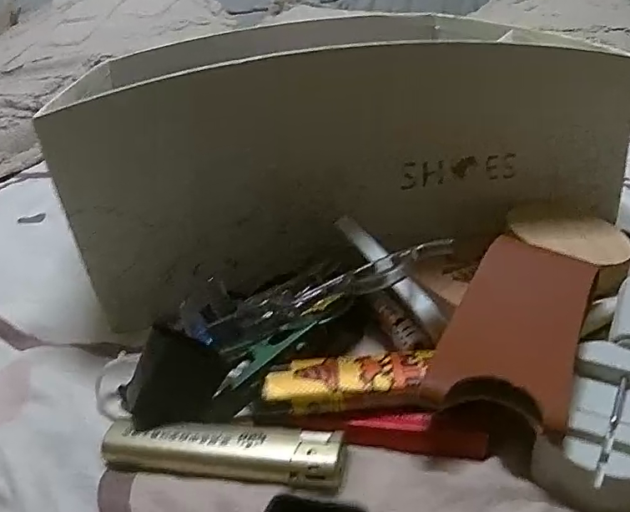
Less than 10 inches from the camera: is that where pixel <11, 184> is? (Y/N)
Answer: N
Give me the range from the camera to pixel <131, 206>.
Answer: 8.3 inches
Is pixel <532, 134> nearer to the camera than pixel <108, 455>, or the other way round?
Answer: pixel <108, 455>
